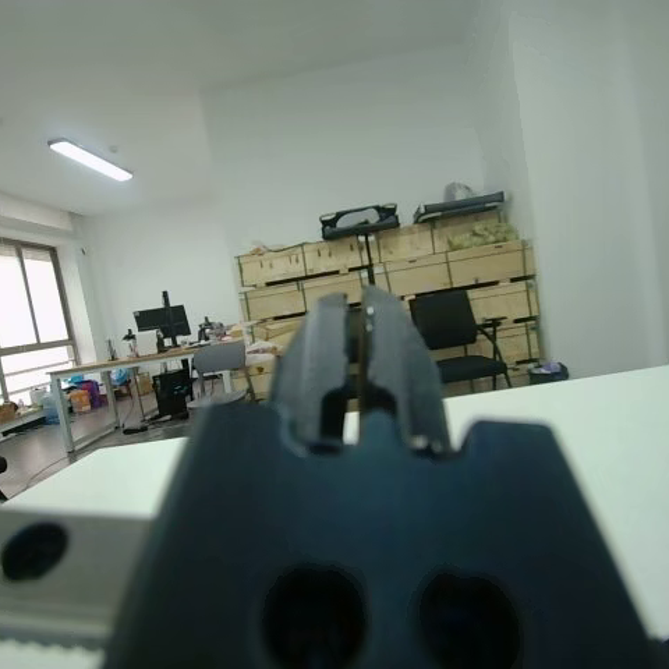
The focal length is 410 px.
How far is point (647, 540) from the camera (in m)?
0.27
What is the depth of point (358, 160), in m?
3.58
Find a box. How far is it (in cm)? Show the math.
Position in the image: (420, 275)
Endpoints: (389, 280), (447, 270)
Span in pixels = sqrt((447 - 389)^2 + (280 - 270)^2) = 59 px
Actual span: about 49.2 cm
Depth = focal length * actual span / span in pixels = 410 * 49.2 / 59 = 341.9 cm
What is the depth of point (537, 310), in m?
3.26
